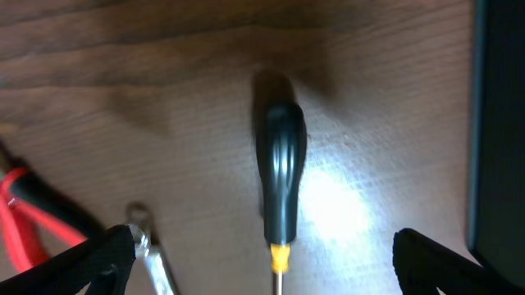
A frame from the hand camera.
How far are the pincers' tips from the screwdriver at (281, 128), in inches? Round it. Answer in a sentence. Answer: The gap from the gripper tips to the screwdriver at (281, 128) is around 2 in.
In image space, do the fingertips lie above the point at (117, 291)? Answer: Yes.
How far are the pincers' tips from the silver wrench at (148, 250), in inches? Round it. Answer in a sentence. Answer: The gap from the gripper tips to the silver wrench at (148, 250) is around 4 in.
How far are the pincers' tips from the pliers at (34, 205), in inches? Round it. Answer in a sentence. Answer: The gap from the gripper tips to the pliers at (34, 205) is around 5 in.
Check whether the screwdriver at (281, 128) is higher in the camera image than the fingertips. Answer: Yes.
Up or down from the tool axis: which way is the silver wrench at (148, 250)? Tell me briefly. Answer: Shift down.
